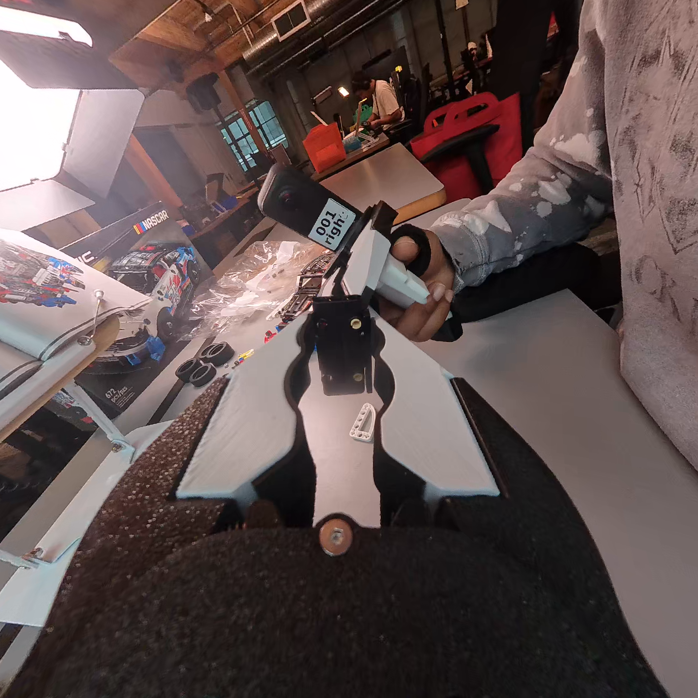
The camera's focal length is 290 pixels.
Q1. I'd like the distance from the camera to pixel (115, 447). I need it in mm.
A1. 403 millimeters from the camera.

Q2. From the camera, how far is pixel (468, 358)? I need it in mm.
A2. The depth is 297 millimeters.

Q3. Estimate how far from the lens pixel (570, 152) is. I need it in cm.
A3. Roughly 26.4 centimeters.

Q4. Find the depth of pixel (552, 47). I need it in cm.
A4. I'd say 275.5 centimeters.

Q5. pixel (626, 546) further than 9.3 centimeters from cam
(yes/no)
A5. yes

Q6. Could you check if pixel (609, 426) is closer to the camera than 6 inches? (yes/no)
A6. no

